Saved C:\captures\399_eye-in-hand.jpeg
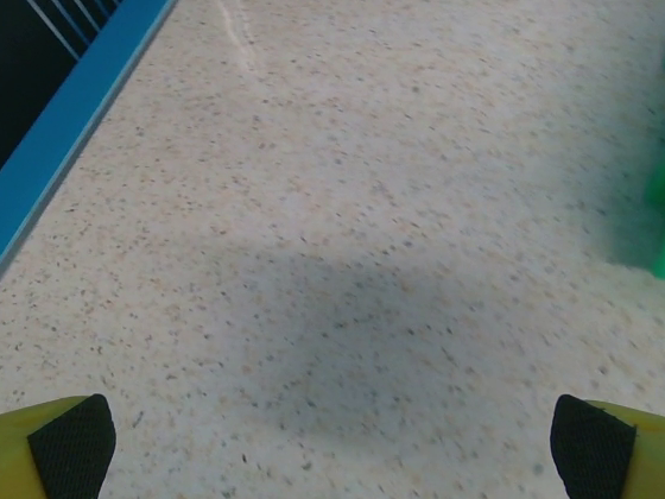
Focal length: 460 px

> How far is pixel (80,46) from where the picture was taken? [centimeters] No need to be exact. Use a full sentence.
The estimated depth of pixel (80,46) from the camera is 41 centimetres.
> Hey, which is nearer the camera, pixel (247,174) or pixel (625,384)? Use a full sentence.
Looking at pixel (247,174) and pixel (625,384), the camera sits closer to pixel (625,384).
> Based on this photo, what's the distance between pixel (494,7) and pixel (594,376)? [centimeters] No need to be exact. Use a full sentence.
Going straight from pixel (494,7) to pixel (594,376) covers 25 centimetres.
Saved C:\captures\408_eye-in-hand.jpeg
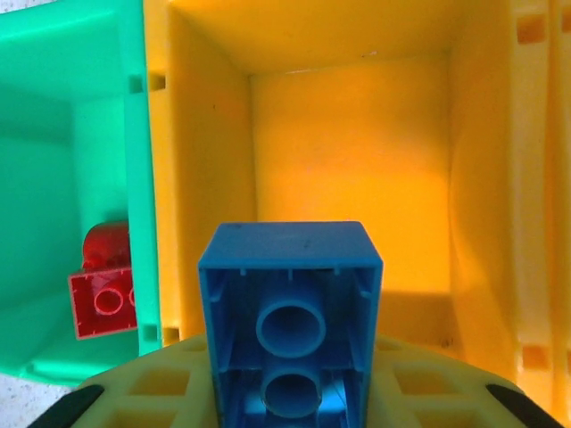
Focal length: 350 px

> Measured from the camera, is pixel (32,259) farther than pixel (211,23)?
Yes.
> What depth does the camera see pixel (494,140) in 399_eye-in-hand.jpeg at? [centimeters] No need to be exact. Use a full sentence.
The distance from the camera to pixel (494,140) in 399_eye-in-hand.jpeg is 26 centimetres.
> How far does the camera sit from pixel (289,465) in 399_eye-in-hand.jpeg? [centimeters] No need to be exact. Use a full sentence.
Relative to the camera, pixel (289,465) in 399_eye-in-hand.jpeg sits at a depth of 20 centimetres.
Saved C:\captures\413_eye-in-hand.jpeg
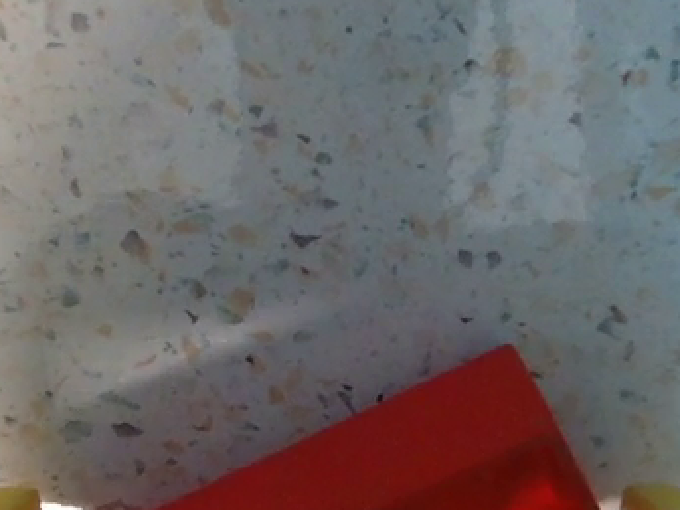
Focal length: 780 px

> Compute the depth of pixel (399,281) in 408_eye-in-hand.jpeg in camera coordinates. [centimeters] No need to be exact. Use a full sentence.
The photo places pixel (399,281) in 408_eye-in-hand.jpeg at a depth of 17 centimetres.
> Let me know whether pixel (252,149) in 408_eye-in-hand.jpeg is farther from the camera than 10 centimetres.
Yes.
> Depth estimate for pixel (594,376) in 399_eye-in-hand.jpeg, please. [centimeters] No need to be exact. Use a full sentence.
The distance from the camera to pixel (594,376) in 399_eye-in-hand.jpeg is 19 centimetres.
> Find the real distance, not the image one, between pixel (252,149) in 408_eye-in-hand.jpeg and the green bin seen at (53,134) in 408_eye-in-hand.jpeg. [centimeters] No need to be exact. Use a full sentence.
The distance of pixel (252,149) in 408_eye-in-hand.jpeg from the green bin seen at (53,134) in 408_eye-in-hand.jpeg is about 12 centimetres.
